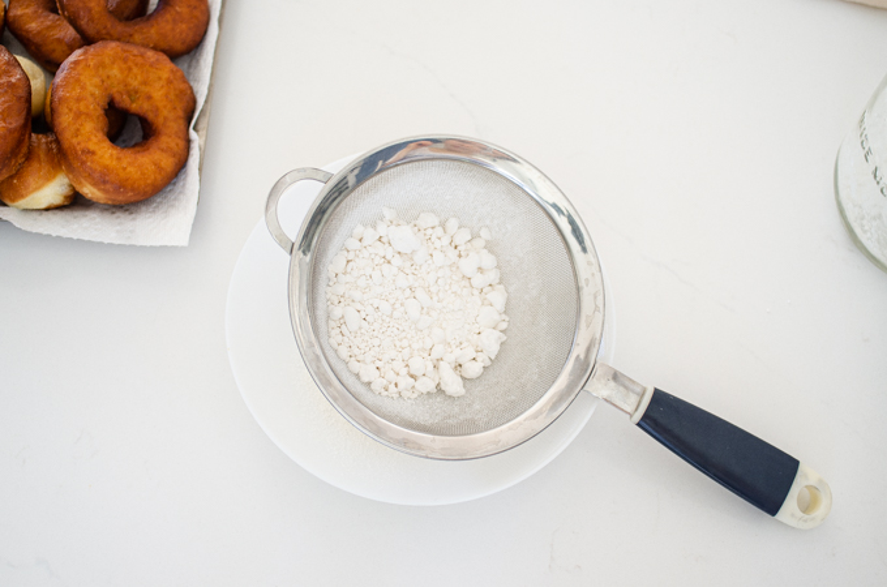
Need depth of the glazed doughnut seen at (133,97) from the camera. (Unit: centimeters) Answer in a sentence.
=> In this image, the depth of the glazed doughnut seen at (133,97) is roughly 37.6 centimeters.
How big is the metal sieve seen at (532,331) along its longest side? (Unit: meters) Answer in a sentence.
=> Along its longest axis, the metal sieve seen at (532,331) measures 0.335 meters.
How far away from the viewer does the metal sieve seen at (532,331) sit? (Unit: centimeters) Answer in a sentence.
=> From the viewpoint of this photo, the metal sieve seen at (532,331) is 37.4 centimeters away.
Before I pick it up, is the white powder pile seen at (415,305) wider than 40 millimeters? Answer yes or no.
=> yes
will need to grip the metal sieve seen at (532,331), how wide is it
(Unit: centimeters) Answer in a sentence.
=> The width across the metal sieve seen at (532,331) works out to 14.9 centimeters.
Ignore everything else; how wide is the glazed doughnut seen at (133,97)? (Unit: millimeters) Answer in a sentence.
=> For the glazed doughnut seen at (133,97), the width is 88 millimeters.
